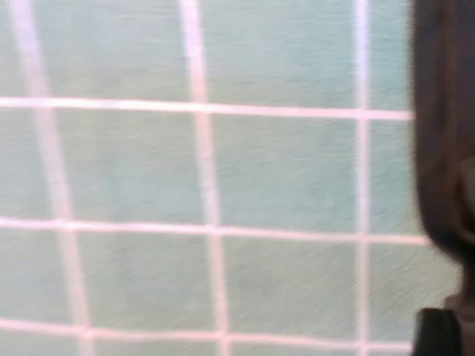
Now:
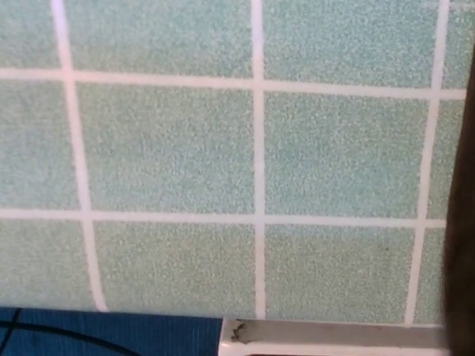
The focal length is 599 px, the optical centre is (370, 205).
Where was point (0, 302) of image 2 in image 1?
out of view
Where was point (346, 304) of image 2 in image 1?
out of view
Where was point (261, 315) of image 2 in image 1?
out of view
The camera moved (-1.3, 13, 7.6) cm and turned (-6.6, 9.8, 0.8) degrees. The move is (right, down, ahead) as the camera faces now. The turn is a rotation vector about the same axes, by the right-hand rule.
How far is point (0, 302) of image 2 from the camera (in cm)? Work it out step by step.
Same point in image 1: out of view, so can't triangulate
Depth by eye ≈ 18.4 cm
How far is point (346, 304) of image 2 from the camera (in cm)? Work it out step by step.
Same point in image 1: out of view, so can't triangulate
Depth by eye ≈ 19.6 cm
